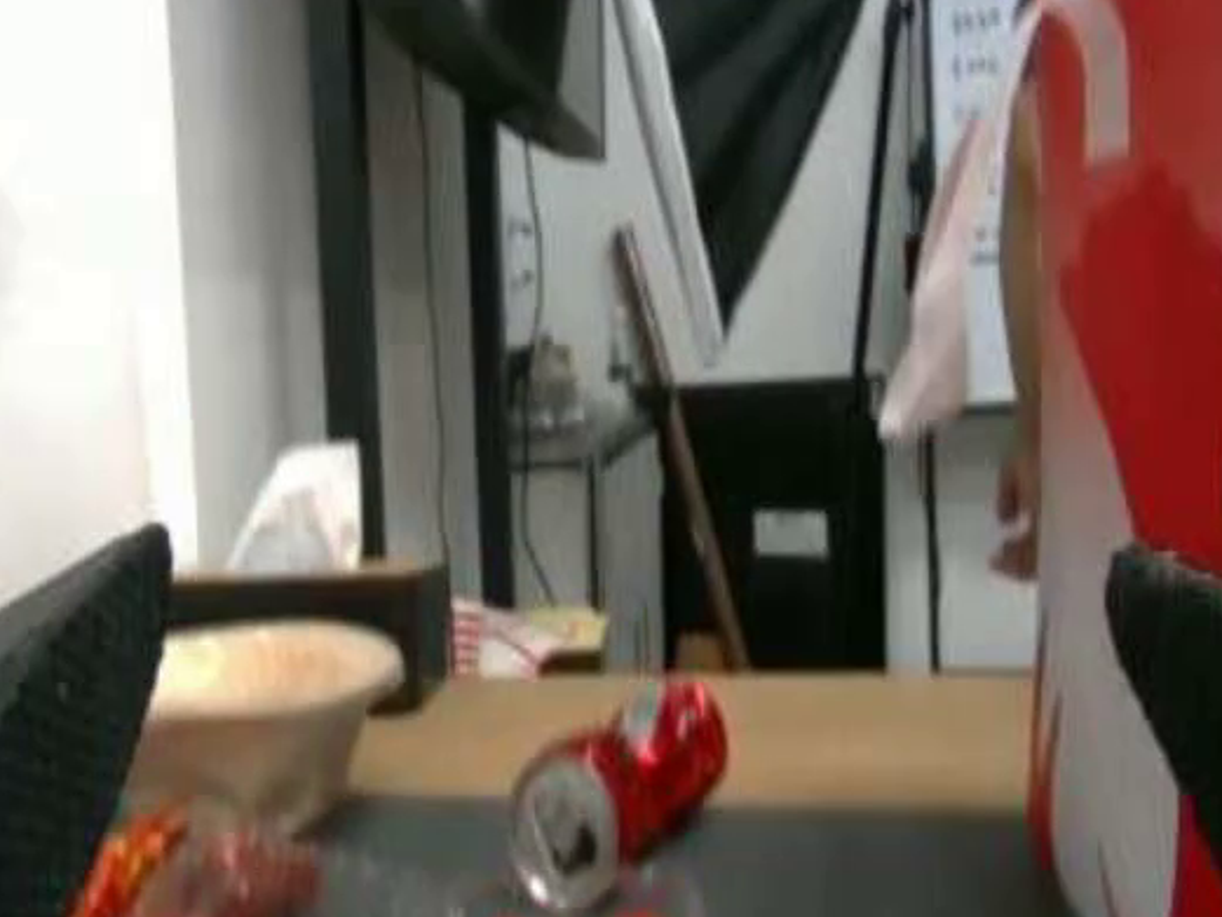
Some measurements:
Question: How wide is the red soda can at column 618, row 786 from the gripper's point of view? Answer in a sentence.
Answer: Side to side, the width of the red soda can at column 618, row 786 is about 6.7 cm.

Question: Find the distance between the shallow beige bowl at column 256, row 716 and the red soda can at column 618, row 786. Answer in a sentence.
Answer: The vector from the shallow beige bowl at column 256, row 716 to the red soda can at column 618, row 786 has a length of 17.4 cm.

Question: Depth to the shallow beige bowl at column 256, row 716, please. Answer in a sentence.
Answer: The distance between the lens and the shallow beige bowl at column 256, row 716 is 54.5 cm.

